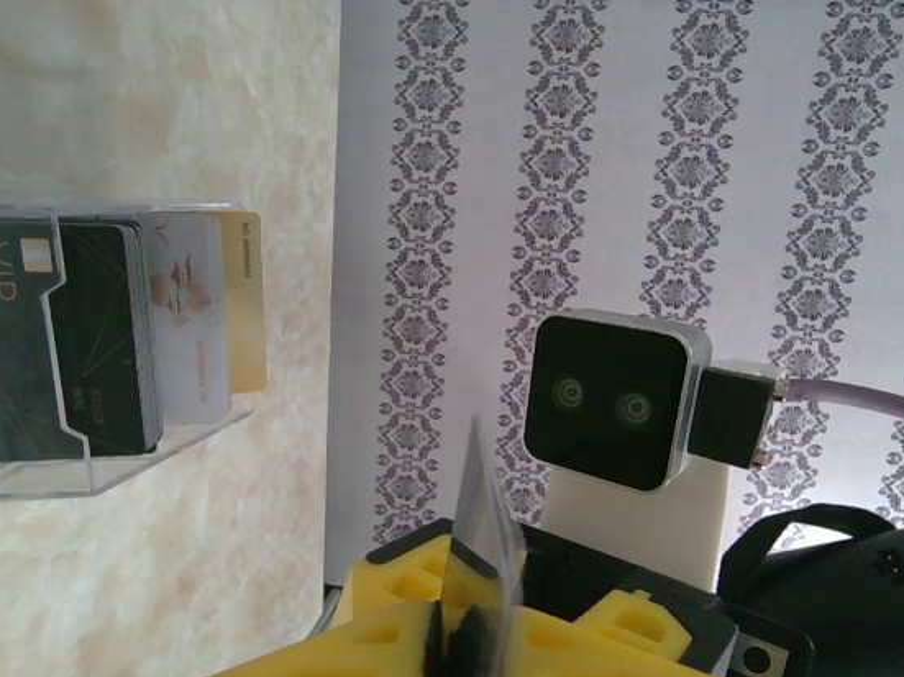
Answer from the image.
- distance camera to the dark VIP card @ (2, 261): 212 millimetres
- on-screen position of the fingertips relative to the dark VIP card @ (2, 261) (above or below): below
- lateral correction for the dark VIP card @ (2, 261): left
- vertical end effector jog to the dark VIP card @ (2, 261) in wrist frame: 20 millimetres up
